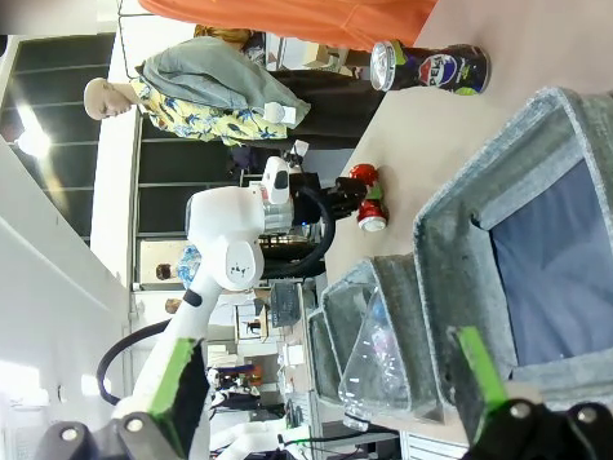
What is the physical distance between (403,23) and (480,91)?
229 millimetres

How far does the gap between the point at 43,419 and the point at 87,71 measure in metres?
3.829

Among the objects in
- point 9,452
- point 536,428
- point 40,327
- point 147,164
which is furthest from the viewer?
point 147,164

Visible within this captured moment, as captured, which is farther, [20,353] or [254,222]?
[20,353]

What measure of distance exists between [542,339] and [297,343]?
2.168 m

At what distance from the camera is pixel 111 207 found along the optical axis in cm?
529.6

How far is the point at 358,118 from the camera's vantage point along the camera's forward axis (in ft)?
5.747

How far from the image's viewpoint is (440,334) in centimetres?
49.1

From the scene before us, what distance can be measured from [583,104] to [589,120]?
0.016m

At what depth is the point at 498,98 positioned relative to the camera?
473 mm

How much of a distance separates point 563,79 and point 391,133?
1.446 feet

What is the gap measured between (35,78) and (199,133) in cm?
415.0

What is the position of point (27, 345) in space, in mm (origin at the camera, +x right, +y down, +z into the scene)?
(-2095, 885, 2997)

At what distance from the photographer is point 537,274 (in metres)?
0.423

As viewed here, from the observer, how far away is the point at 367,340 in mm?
844

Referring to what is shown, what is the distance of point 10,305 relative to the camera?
2.872m

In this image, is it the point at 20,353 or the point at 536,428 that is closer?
the point at 536,428

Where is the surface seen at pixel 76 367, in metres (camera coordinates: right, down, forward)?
(-2.103, 1.271, 3.787)

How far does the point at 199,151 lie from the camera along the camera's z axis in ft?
19.044

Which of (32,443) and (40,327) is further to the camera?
(40,327)

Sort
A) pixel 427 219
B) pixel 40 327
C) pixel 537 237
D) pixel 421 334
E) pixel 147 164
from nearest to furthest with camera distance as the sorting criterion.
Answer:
pixel 537 237, pixel 427 219, pixel 421 334, pixel 40 327, pixel 147 164

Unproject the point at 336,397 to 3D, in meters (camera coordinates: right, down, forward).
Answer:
(0.072, 0.417, 1.109)

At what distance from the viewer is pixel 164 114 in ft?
5.748
